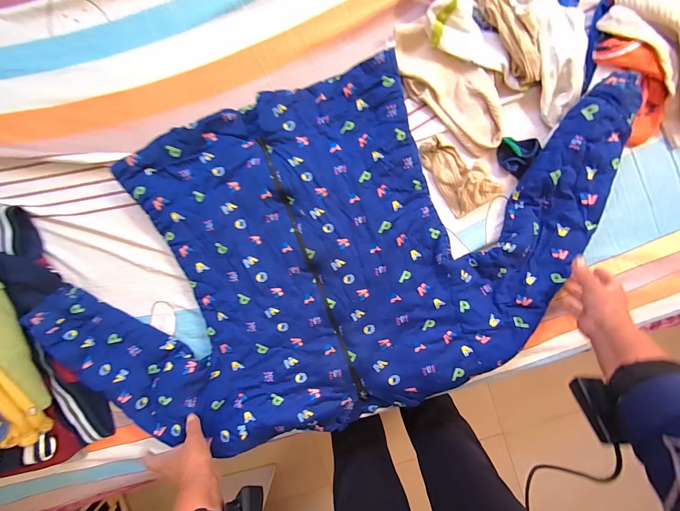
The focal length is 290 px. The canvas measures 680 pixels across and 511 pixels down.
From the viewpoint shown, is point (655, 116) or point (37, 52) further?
point (37, 52)

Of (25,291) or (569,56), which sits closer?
(569,56)

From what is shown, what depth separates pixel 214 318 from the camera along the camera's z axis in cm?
46.9

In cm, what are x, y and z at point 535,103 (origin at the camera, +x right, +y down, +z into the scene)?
(30.2, -23.4, 44.2)

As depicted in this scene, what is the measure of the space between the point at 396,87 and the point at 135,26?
0.43 metres

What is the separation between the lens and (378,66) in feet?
1.32

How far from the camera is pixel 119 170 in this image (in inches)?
16.89

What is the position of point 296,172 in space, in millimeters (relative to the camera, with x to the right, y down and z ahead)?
(-67, -127, 442)

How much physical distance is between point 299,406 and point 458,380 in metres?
0.25

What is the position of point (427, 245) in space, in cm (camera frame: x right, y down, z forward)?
(14.0, -1.6, 45.6)

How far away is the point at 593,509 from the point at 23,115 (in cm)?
137.1

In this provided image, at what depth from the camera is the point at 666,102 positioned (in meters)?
0.41

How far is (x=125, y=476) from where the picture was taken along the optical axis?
0.56 m

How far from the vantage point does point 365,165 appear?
1.448ft

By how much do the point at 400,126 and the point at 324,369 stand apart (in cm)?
39.7

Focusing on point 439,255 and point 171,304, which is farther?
point 171,304

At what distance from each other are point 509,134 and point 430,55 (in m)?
0.17

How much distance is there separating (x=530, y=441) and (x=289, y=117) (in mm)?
1107

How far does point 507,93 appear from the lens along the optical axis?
436mm

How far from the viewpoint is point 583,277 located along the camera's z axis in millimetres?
392

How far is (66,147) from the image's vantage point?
0.47m
